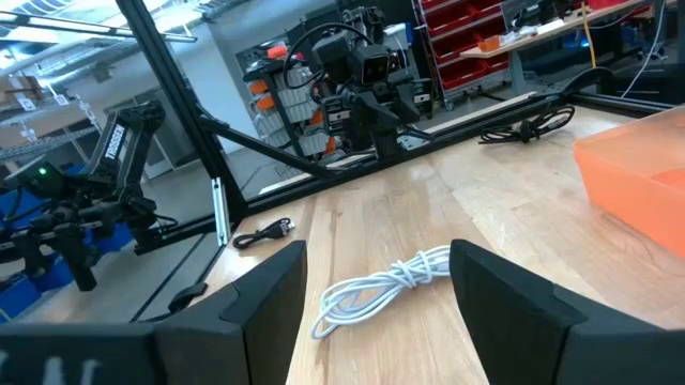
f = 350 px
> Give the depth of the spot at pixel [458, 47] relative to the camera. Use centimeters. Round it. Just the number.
376
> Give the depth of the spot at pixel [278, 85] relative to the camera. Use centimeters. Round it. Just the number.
265
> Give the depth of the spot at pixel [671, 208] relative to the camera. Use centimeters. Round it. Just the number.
26
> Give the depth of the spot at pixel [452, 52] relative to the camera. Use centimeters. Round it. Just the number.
376
